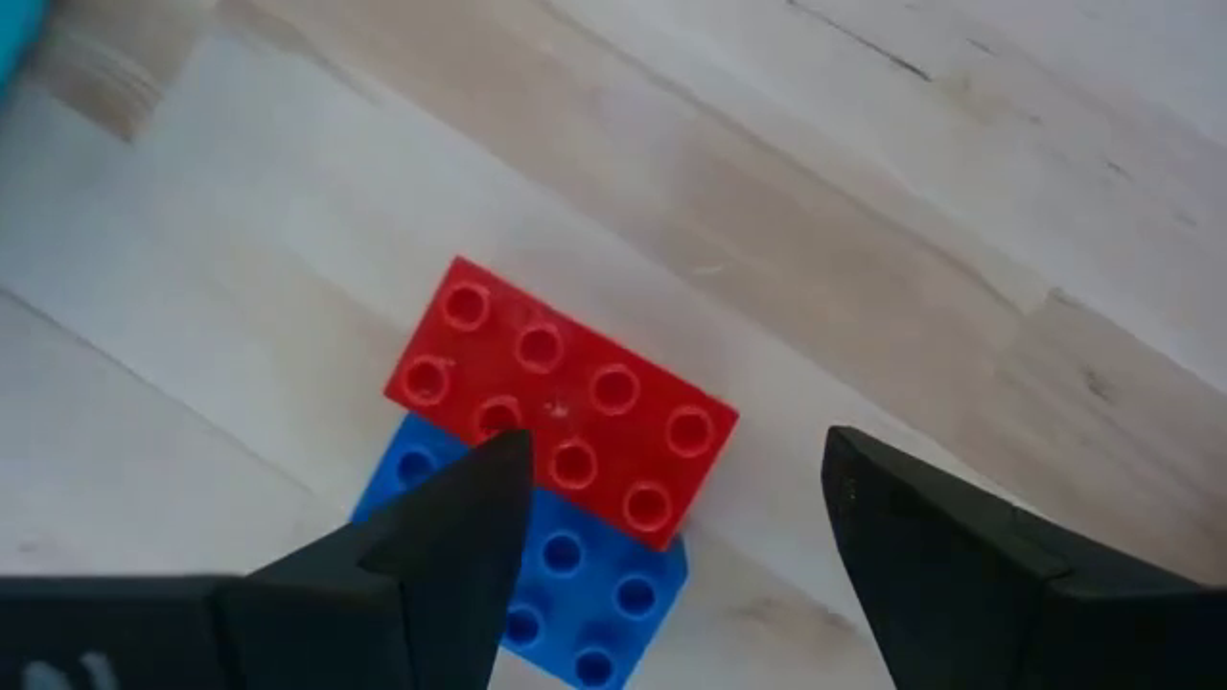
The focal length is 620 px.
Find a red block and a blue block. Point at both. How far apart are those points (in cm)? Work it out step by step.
Red block: pixel (505, 367), depth: about 11.7 cm
Blue block: pixel (599, 585), depth: about 12.0 cm
Gap across the image: about 4.6 cm
Depth gap = 12.0 - 11.7 = 0.3 cm
Total distance = sqrt(gap across the image^2 + depth gap^2) = sqrt(4.6^2 + 0.3^2) = 4.6 cm
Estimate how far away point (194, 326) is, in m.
0.14
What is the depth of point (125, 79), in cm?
14.1
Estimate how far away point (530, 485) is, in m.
0.10
